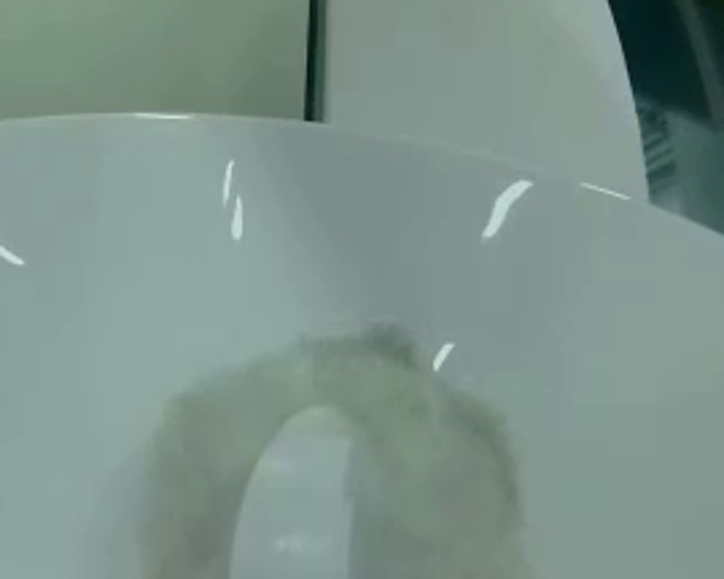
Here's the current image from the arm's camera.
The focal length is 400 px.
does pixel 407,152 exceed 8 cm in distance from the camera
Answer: Yes.
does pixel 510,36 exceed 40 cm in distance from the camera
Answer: No.
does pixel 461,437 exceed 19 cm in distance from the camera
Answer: No.
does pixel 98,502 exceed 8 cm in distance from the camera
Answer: Yes.
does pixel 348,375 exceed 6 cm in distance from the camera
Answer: Yes.
